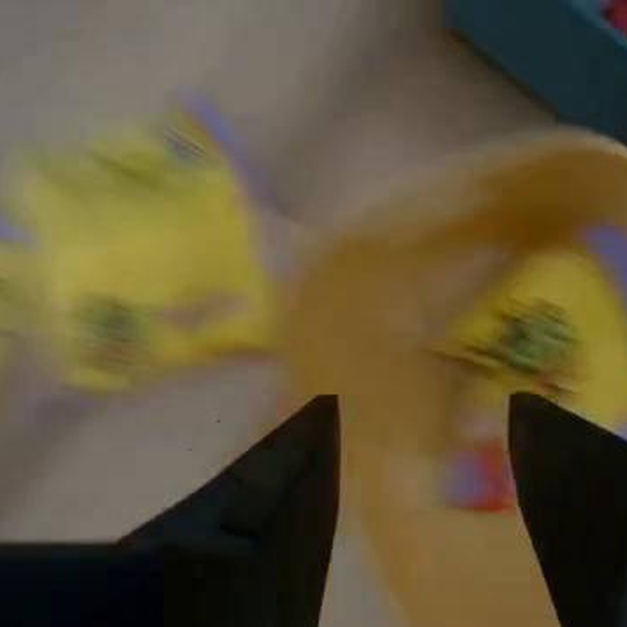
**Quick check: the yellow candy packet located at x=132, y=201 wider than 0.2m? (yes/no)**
No

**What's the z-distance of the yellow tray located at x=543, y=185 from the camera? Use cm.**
It's about 14.6cm away.

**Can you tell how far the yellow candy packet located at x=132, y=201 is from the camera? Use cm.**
About 17.2cm from the camera.

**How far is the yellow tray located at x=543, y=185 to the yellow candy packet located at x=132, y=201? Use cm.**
Around 11.9cm.

